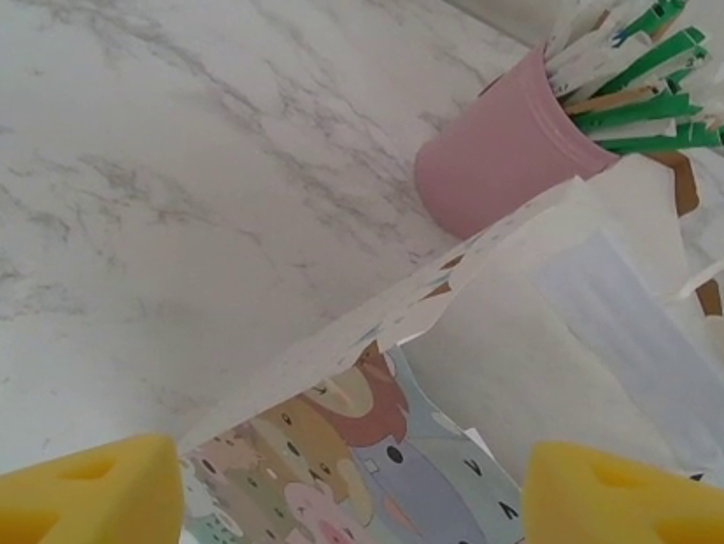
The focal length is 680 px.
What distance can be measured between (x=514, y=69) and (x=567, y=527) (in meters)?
0.477

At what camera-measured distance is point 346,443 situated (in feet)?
0.730

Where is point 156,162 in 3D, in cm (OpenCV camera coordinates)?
(-14.2, -7.6, 46.9)

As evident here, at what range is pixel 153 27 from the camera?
1.673ft

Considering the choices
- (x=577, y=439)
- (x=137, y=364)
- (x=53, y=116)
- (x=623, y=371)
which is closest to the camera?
(x=623, y=371)

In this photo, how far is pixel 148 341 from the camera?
1.378 feet

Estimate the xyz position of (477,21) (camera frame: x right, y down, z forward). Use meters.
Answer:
(0.126, -0.271, 0.739)

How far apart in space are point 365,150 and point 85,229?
246mm

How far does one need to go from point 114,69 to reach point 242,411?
0.998 ft

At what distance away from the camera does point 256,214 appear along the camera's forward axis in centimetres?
49.6

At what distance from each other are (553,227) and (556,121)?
0.773 feet

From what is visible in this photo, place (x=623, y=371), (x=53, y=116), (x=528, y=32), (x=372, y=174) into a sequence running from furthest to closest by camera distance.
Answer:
1. (x=528, y=32)
2. (x=372, y=174)
3. (x=53, y=116)
4. (x=623, y=371)

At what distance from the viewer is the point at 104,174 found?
0.445 meters

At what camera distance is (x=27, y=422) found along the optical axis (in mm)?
368

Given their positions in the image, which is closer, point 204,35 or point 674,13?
point 674,13

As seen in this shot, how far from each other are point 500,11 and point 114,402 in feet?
1.950

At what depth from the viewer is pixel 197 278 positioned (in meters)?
0.453

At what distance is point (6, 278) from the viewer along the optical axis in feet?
1.275

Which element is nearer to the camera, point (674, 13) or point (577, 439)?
point (577, 439)

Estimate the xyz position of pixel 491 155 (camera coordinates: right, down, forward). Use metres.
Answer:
(0.099, -0.089, 0.525)

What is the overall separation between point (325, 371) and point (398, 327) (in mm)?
34

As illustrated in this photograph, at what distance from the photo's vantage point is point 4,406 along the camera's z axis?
0.364 meters

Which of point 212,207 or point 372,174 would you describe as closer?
point 212,207
